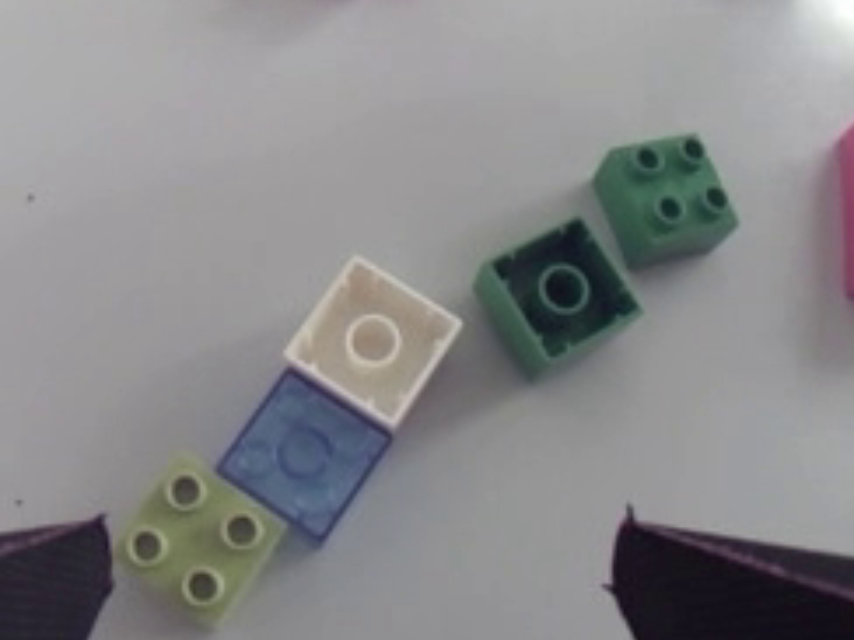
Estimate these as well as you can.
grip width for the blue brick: 3.1 cm
